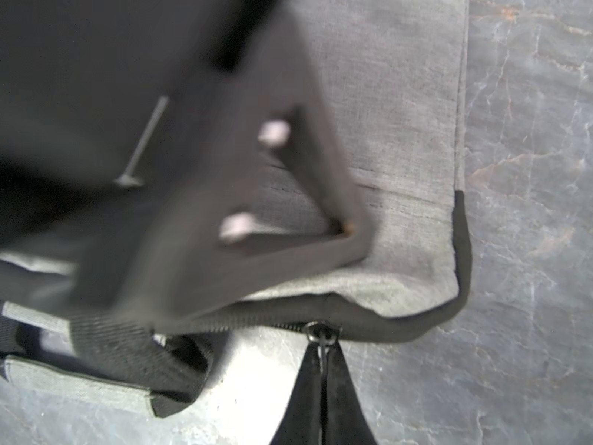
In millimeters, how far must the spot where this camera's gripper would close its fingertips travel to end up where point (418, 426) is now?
73

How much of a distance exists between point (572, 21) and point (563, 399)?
20.4 cm

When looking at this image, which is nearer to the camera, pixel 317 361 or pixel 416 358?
pixel 317 361

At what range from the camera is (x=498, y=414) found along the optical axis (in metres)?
0.113

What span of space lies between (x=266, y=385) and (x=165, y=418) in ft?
0.202

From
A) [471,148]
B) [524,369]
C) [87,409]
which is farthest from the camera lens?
[87,409]

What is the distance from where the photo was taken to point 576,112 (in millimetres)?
129

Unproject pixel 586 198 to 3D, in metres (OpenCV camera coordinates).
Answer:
(0.156, -0.012, 0.120)

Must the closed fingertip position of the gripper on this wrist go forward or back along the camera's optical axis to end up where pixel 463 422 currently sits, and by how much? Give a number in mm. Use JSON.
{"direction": "forward", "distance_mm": 20}

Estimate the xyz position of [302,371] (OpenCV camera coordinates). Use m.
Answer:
(0.002, 0.042, 0.077)

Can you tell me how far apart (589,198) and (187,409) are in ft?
0.809

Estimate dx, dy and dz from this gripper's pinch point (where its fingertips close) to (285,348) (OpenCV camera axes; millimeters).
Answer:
(-15, 17, 47)

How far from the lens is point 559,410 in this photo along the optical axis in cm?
10.8

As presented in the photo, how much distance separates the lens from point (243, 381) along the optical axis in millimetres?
144

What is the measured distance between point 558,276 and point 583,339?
0.029m

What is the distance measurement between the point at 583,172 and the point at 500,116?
2.01 inches

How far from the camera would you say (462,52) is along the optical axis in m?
0.152

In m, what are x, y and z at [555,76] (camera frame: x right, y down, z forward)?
(0.157, -0.083, 0.135)

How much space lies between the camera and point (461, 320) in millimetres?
125

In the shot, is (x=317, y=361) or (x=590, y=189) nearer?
(x=317, y=361)

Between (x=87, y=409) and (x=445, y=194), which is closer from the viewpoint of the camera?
(x=445, y=194)

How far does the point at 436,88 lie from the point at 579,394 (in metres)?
0.166

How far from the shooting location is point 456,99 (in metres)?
0.152

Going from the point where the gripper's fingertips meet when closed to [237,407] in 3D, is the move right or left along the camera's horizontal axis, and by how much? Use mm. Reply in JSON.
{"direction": "left", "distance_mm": 41}

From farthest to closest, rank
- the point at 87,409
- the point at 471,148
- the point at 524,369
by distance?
the point at 87,409, the point at 471,148, the point at 524,369

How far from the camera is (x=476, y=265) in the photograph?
12.7 centimetres

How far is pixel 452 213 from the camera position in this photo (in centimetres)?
13.5
